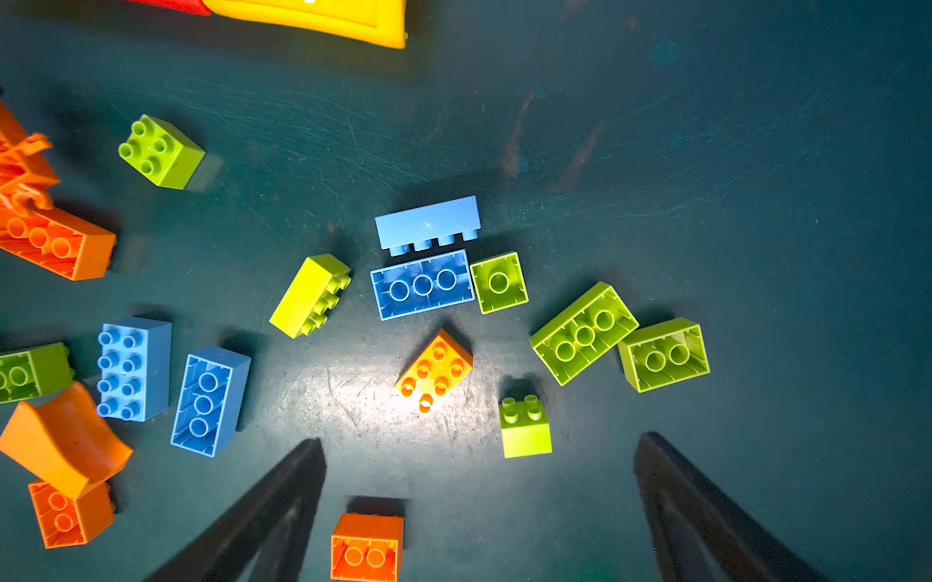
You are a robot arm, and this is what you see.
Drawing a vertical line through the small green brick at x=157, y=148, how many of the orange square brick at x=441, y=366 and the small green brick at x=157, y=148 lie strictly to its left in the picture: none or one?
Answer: none
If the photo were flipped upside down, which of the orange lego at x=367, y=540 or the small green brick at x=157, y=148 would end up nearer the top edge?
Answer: the orange lego
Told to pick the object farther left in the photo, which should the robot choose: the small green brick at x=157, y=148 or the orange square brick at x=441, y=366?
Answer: the small green brick
